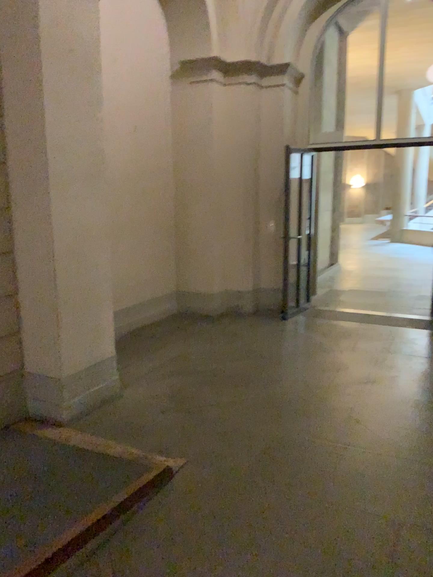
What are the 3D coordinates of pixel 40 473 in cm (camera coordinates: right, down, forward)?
(-96, 101, 261)

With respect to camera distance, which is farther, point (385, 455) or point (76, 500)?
point (385, 455)

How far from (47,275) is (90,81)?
133 centimetres

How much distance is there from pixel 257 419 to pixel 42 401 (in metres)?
1.48

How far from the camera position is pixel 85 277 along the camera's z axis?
3.36 m

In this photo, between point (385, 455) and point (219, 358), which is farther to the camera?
point (219, 358)

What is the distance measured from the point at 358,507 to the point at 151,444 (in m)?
1.28

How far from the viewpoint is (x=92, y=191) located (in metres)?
3.35

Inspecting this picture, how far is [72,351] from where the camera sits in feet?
10.9

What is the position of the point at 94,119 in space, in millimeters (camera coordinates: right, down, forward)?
(-835, -1140, 3285)

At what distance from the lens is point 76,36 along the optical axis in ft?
10.2

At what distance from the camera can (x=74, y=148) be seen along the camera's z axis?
10.4ft

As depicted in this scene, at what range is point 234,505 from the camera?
7.92 ft

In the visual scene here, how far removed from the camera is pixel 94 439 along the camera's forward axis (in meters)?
2.97

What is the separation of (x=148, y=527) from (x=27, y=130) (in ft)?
7.93

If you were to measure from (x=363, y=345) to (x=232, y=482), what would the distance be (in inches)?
108

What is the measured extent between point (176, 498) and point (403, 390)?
220 cm

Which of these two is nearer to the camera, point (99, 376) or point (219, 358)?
point (99, 376)

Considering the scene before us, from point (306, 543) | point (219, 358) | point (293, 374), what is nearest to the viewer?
point (306, 543)

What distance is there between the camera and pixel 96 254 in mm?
3432

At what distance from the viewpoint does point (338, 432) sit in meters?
3.15

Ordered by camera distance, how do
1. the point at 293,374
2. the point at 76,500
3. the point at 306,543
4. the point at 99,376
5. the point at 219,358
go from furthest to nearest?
1. the point at 219,358
2. the point at 293,374
3. the point at 99,376
4. the point at 76,500
5. the point at 306,543

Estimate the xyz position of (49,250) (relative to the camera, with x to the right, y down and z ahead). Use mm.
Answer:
(-1073, -234, 3086)
